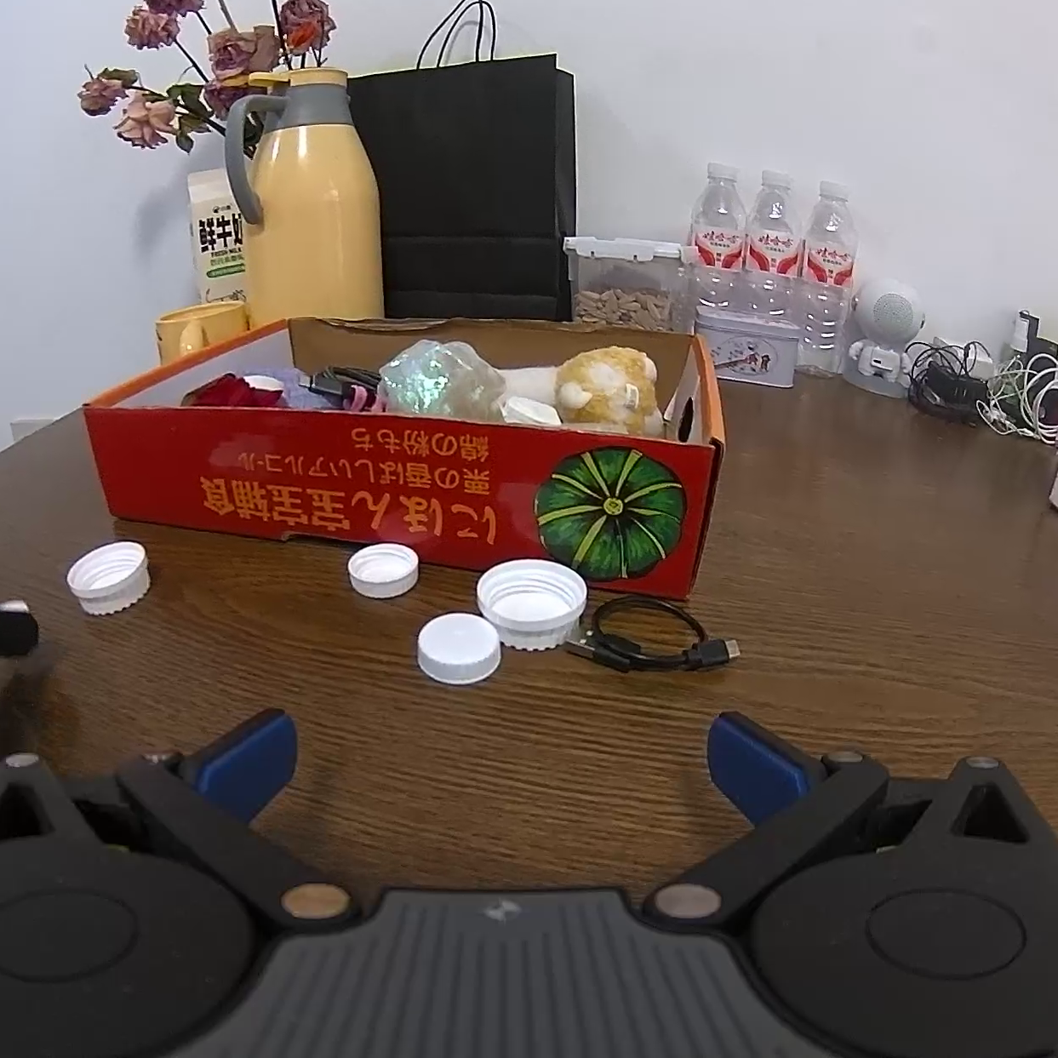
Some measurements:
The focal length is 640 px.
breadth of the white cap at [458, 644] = 29 millimetres.
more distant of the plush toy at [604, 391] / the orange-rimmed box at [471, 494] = The plush toy.
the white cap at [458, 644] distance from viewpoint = 223 millimetres.
